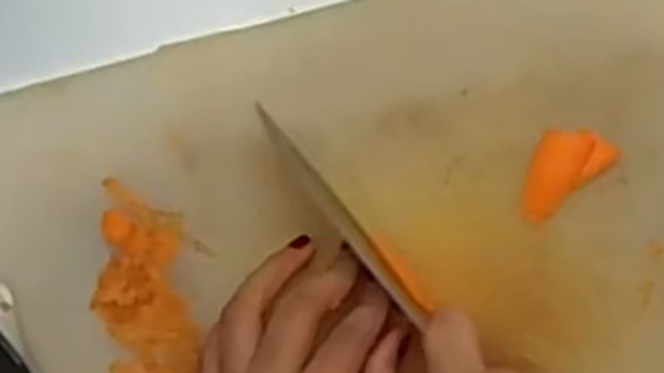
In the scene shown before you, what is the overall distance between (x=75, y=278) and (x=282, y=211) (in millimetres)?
95

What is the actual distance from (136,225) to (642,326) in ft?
0.689

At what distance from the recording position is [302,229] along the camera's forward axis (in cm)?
43.9

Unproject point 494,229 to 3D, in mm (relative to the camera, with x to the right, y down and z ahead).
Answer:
(66, 17, 433)

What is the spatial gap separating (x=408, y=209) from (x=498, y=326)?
2.34 inches

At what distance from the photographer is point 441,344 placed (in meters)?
0.391

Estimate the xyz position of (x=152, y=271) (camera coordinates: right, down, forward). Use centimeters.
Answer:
(-7.4, 3.5, 44.8)

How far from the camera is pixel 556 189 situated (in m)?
0.431

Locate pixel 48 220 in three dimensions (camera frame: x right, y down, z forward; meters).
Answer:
(-0.120, 0.015, 0.464)

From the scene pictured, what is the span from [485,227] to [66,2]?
0.670ft

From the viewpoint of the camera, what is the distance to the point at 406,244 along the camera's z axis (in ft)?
1.422

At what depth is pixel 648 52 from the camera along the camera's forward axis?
434 mm

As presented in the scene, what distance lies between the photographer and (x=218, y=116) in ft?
1.476

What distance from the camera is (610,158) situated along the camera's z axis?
0.430m

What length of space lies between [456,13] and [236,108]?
0.098 metres

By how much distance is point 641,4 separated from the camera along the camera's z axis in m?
0.437

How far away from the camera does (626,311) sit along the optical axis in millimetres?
426

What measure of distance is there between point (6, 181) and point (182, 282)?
8.9 cm
